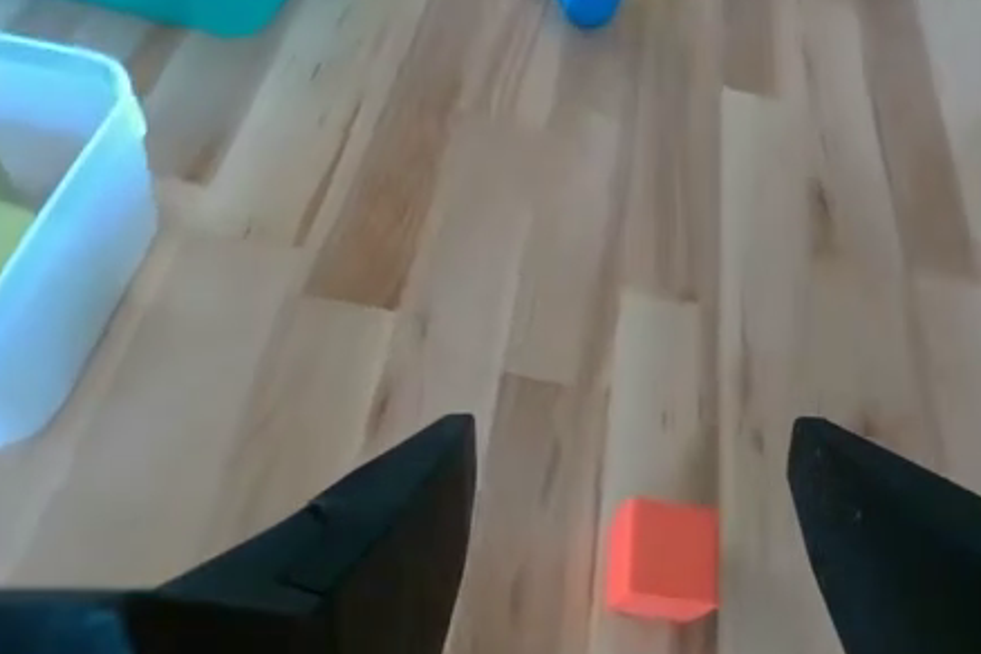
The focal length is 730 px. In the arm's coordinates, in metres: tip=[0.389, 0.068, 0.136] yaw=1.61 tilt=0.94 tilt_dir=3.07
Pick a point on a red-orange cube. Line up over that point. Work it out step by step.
Red-orange cube: pixel (659, 558)
Spot straight below the gripper: (545, 639)
Offset right in the picture ~ 0.033 m
Offset up in the picture ~ 0.021 m
Picture right, in the arm's axes = (cos(yaw), sin(yaw)) = (cos(1.61), sin(1.61)) = (-0.039, 0.999)
Picture up, in the arm's axes = (-sin(yaw), cos(yaw)) = (-0.999, -0.039)
Move = offset right * picture right + offset up * picture up = 0.033 * (-0.039, 0.999) + 0.021 * (-0.999, -0.039) = (-0.022, 0.032) m
Goal = tip + move = (0.389, 0.068) + (-0.022, 0.032) = (0.367, 0.100) m
Length of the move = sqrt((-0.022)**2 + 0.032**2) = 0.039 m
Lined up before moving (within 0.02 m)? 0.039 >= 0.02, so no
